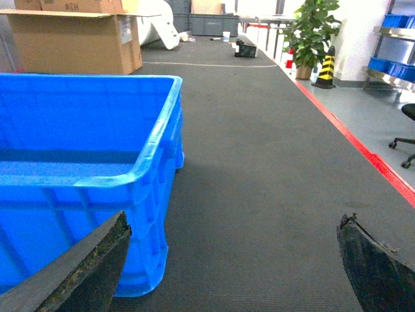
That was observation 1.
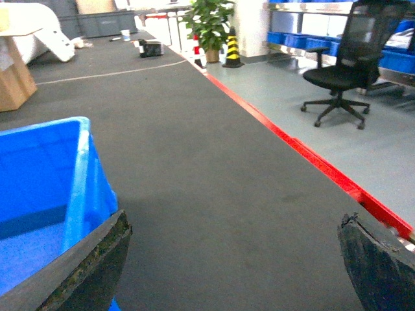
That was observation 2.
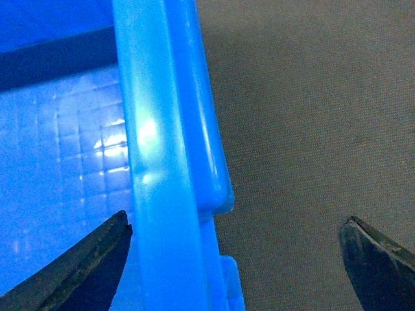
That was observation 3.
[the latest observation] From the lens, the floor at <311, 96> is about 24.4 cm away.
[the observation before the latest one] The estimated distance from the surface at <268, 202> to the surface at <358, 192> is 18.5 cm.
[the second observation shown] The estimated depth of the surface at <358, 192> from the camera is 50.9 cm.
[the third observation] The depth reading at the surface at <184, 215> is 6.6 cm.
